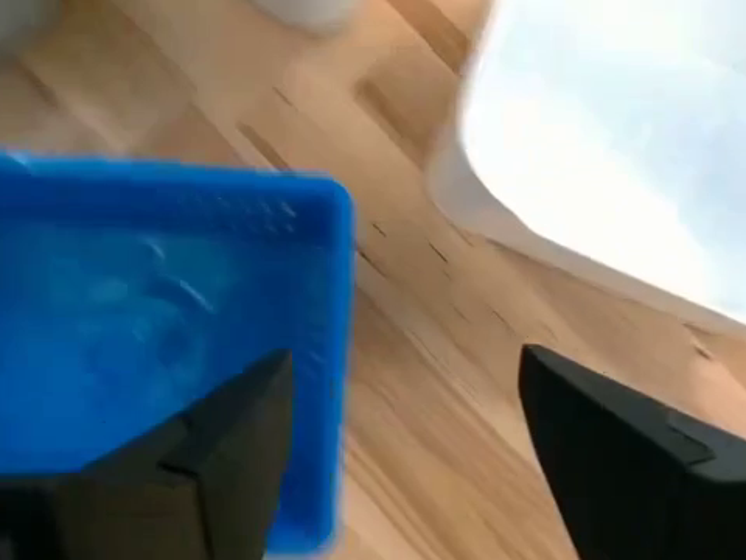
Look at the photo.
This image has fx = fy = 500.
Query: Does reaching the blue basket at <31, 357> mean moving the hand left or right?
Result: Left for the blue basket at <31, 357>.
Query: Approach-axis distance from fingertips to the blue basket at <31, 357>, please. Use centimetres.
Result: That'd be 8.8cm.
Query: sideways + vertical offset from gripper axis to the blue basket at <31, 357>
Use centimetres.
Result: It's 15.0cm left and 4.7cm down in the gripper's frame.
